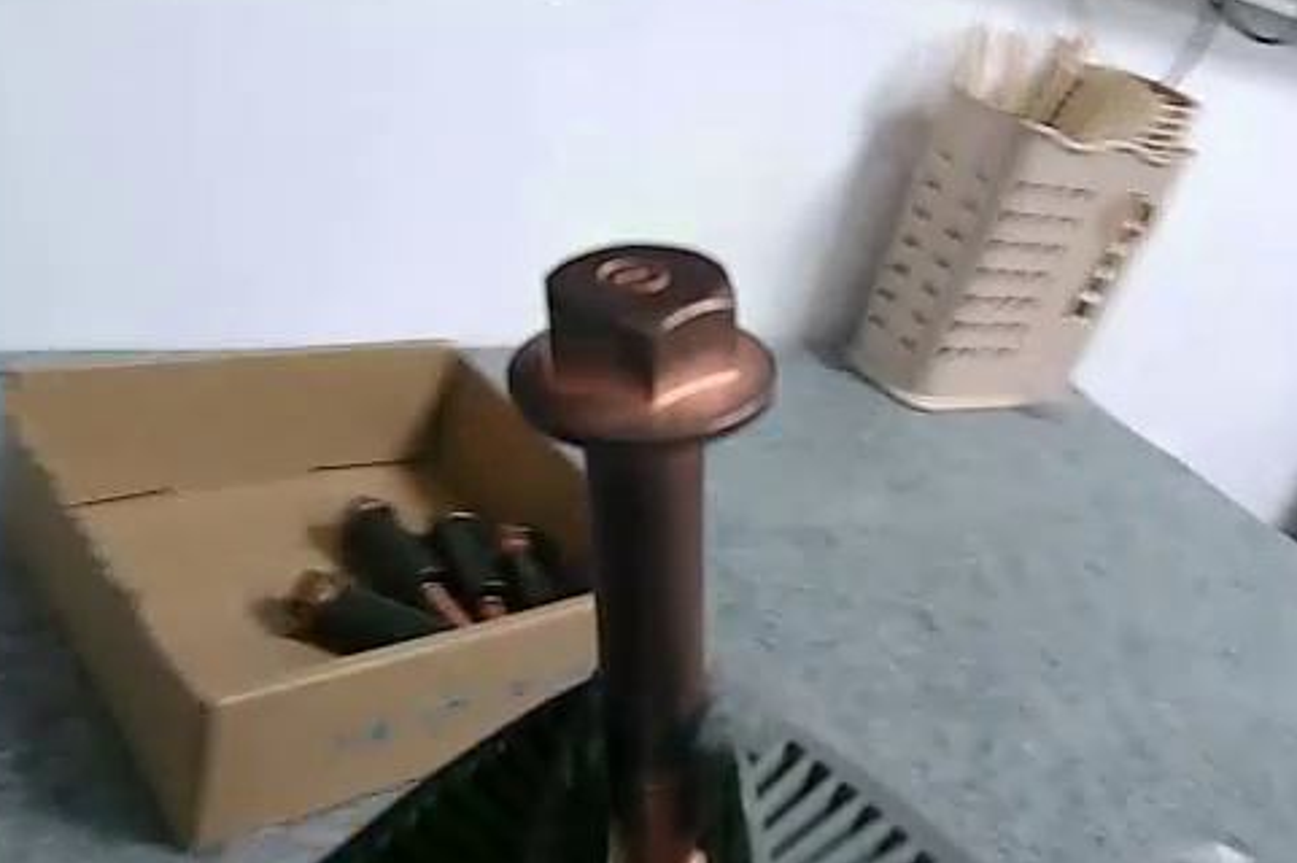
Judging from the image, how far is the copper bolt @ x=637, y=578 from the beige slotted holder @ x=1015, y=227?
Around 56.1 cm.
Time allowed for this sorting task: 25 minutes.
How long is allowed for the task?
The task is allowed 25 minutes.
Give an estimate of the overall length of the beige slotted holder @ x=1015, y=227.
Around 20.1 cm.
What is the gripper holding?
The gripper is holding a copper-coloured bolt with a flanged head.
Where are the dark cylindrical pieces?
They are in the open cardboard box.
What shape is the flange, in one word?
Round
